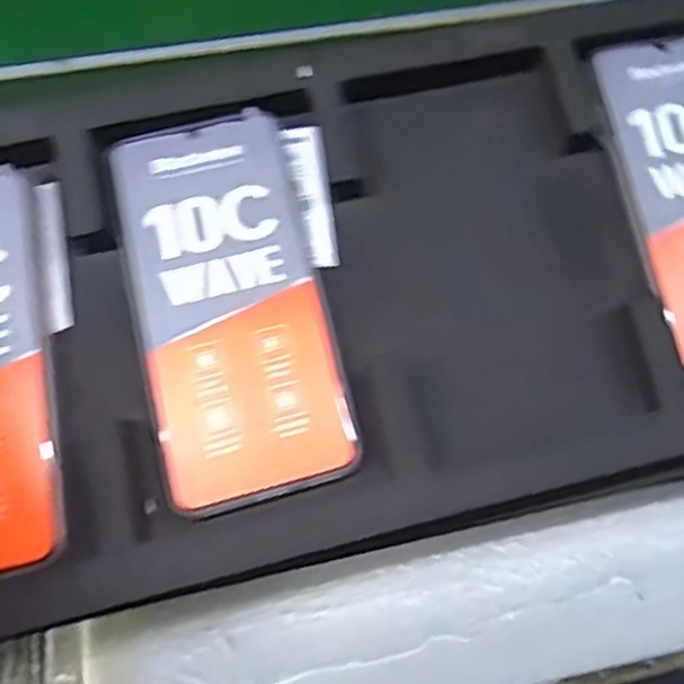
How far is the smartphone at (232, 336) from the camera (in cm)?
33.3
